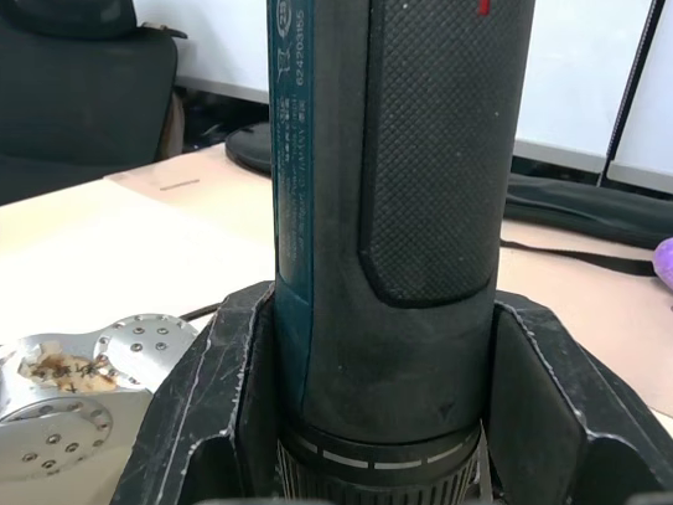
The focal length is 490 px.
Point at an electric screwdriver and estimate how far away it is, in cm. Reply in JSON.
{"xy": [400, 44], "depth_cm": 5.8}
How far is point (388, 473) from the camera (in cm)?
7.6
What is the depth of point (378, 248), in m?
0.064
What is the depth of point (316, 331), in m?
0.069
